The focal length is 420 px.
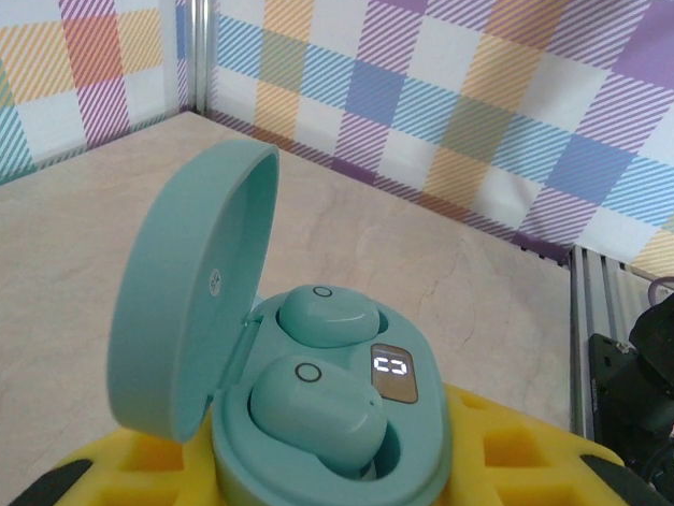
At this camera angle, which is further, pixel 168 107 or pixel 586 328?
pixel 168 107

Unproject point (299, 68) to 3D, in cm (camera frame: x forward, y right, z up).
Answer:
(73.4, -6.6, 32.3)

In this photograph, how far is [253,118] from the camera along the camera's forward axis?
824 mm

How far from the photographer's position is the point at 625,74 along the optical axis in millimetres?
558

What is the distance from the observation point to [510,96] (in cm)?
62.5

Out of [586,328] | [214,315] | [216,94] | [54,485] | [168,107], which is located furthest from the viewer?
[216,94]

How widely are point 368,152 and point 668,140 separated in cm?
43.8

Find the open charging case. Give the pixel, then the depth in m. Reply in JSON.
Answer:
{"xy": [186, 305], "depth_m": 0.050}

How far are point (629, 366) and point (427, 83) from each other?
475mm

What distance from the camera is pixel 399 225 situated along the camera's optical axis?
634mm

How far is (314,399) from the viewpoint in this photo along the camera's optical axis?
6.2 cm

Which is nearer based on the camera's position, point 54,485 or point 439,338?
point 54,485

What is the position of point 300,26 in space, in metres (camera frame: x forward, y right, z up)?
(0.696, -0.061, 0.377)

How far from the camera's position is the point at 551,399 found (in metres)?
0.442

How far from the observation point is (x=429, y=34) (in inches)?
24.68

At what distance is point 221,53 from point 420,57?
37.3cm

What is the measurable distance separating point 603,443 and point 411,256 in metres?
0.295

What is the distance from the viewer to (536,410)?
42.6cm
